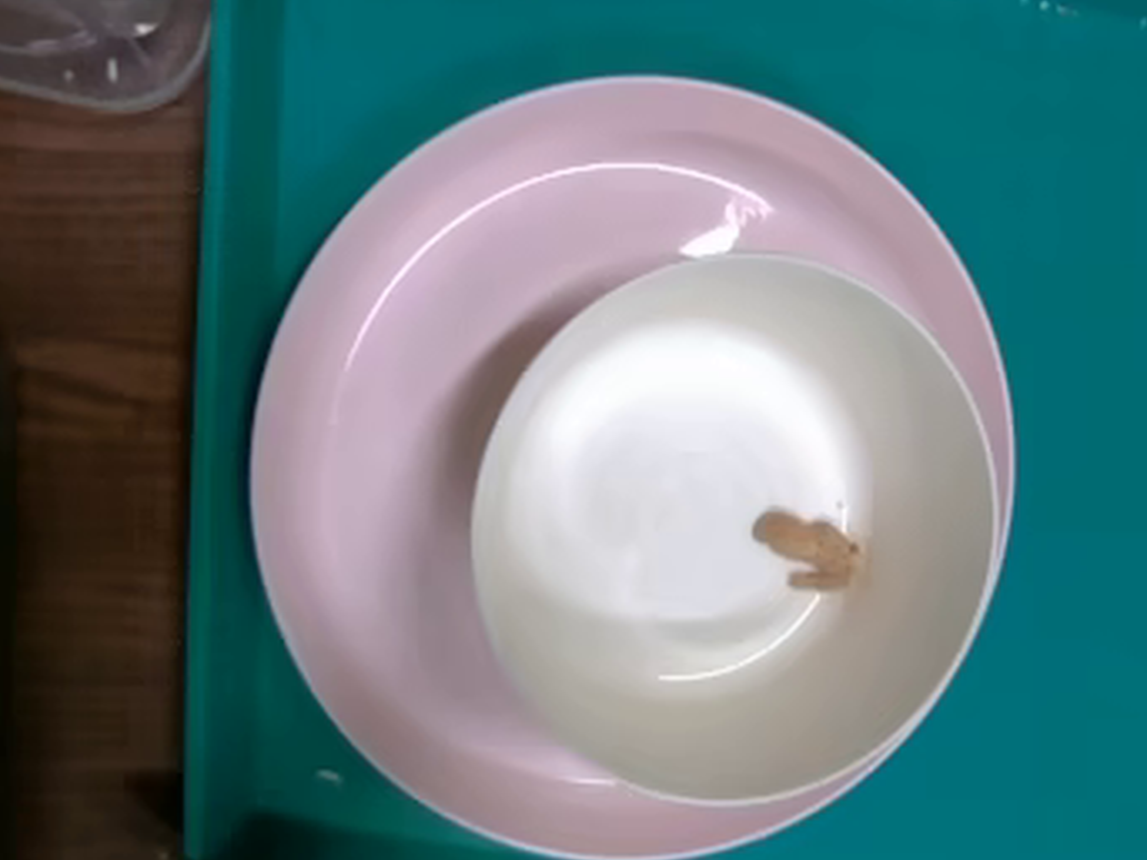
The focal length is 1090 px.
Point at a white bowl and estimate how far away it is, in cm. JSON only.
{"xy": [744, 393], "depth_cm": 27.4}
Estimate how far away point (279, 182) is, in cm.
24.6
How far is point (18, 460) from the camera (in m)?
0.24
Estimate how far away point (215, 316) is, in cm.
23.4
